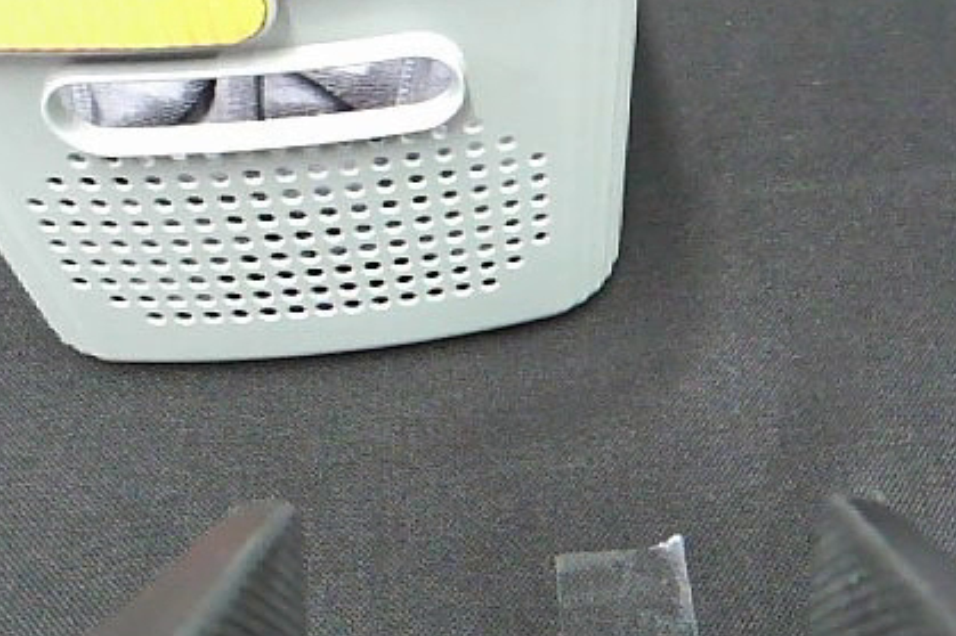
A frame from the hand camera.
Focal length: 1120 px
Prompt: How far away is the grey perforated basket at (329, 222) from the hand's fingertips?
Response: 26.5 centimetres

